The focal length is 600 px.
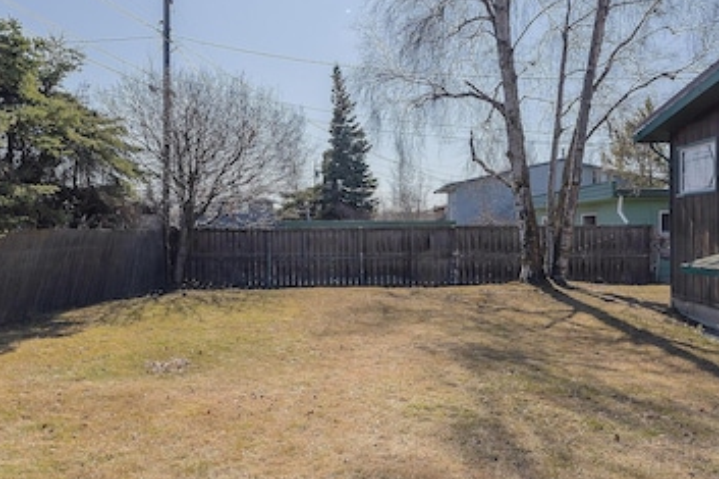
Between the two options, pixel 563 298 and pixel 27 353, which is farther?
pixel 563 298

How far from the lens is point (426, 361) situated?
20.9ft

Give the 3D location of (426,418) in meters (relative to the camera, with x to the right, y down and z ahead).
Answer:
(0.48, 1.29, 4.50)

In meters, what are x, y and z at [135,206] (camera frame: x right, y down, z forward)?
(-4.88, -0.73, 12.87)

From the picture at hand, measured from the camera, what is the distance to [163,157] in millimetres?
13214

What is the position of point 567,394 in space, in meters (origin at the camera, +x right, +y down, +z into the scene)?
(1.75, 1.29, 5.24)

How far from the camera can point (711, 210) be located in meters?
9.00

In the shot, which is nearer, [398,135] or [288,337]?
[288,337]

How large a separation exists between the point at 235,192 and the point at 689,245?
9478 millimetres

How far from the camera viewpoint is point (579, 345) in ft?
24.5

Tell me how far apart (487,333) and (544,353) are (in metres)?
1.27

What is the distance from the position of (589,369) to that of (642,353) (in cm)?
126

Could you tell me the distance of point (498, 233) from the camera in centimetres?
1503

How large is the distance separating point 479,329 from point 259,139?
8.16m

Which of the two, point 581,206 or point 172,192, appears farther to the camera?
point 581,206

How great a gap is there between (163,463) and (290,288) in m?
10.5

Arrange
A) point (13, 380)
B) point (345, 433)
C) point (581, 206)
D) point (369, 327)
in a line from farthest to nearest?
point (581, 206)
point (369, 327)
point (13, 380)
point (345, 433)

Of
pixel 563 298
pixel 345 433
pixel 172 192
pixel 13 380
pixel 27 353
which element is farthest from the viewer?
pixel 172 192

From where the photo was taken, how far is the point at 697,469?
366 cm

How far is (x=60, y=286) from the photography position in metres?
10.2

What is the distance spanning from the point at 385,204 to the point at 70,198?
32.7 meters

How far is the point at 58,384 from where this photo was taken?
18.2 feet

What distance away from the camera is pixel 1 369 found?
6.07 meters
